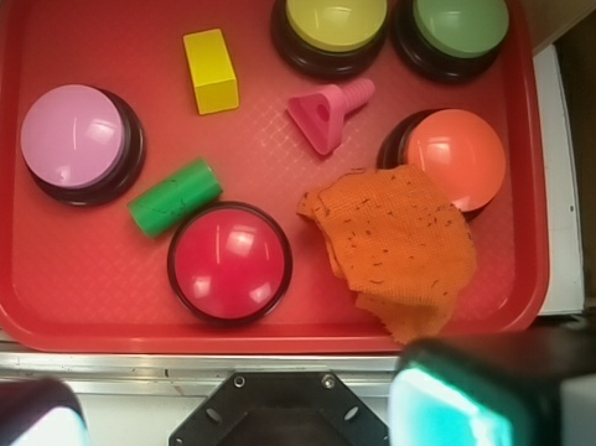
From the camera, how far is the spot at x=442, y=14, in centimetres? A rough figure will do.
Looks like 31 centimetres.
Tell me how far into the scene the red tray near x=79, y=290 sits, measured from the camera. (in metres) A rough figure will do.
Around 0.28 metres.
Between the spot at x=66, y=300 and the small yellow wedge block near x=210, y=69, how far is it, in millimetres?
It's about 198 millimetres.
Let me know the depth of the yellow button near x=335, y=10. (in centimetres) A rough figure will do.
Estimated at 29 centimetres.
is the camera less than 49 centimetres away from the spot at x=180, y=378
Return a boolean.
True
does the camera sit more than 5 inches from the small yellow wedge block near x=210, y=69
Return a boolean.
True
